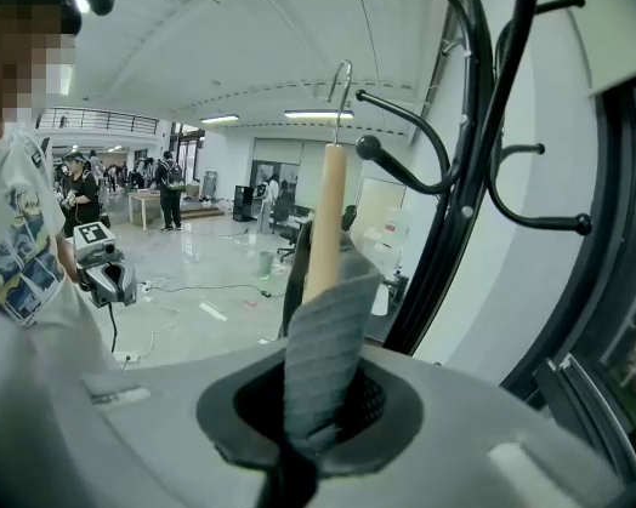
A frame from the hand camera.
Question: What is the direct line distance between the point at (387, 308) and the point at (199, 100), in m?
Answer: 5.169 meters

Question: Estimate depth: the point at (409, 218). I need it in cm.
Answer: 186.1 centimeters

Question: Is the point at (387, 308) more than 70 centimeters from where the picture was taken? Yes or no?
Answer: yes

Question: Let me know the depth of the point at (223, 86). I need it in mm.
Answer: 2362 millimeters

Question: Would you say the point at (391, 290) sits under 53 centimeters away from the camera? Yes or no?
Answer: no

